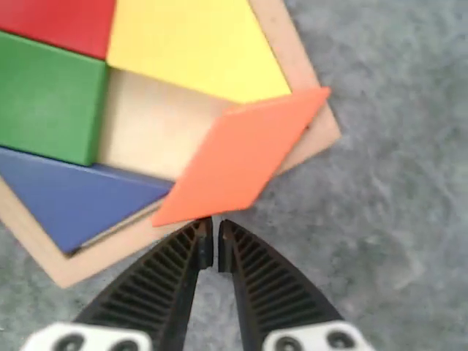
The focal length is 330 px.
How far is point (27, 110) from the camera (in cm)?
10.7
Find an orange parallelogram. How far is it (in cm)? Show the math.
Position in the image: (238, 158)
Opposite edges: (208, 133), (270, 178)
Size in pixels = sqrt((270 - 208)^2 + (178 - 133)^2) = 77 px
Actual size: about 2.6 cm
Distance = focal length * actual size / size in pixels = 330 * 2.6 / 77 = 11.1 cm
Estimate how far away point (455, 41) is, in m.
0.12
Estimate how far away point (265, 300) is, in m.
0.09
